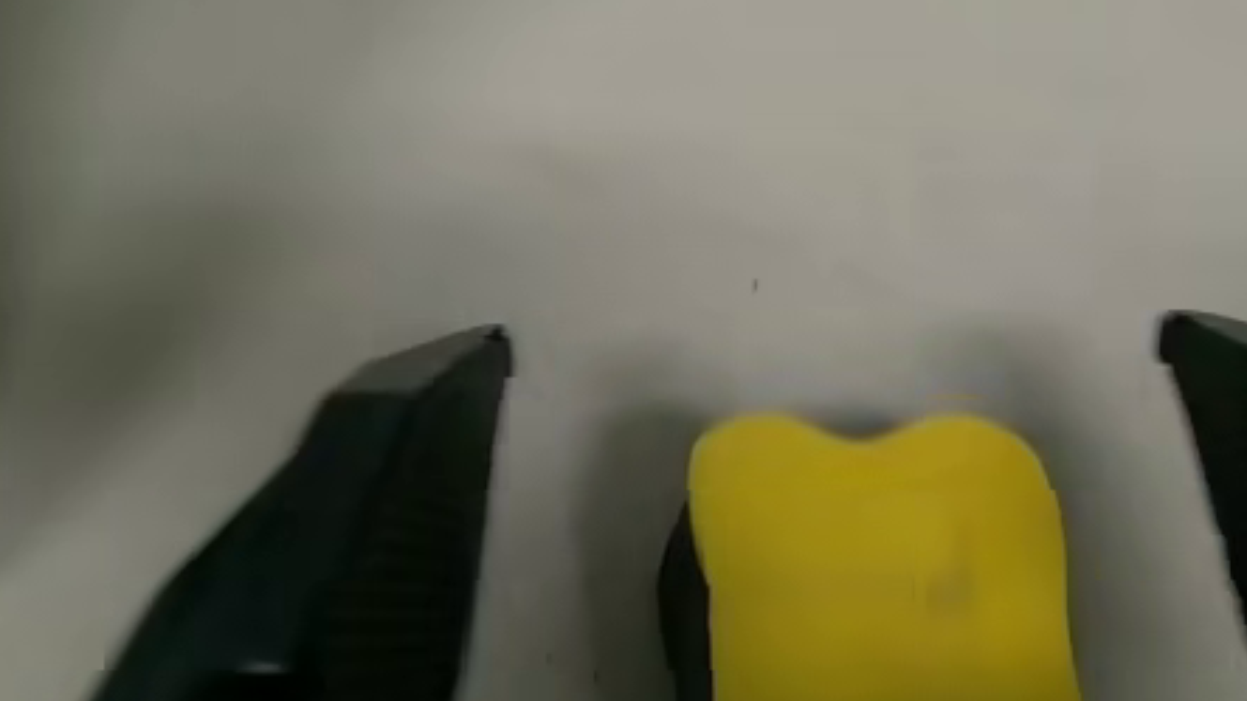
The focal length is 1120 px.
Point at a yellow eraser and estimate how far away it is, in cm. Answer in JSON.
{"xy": [882, 646], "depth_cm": 9.8}
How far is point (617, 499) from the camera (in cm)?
12.2
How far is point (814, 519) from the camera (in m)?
0.101
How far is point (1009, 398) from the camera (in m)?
0.131
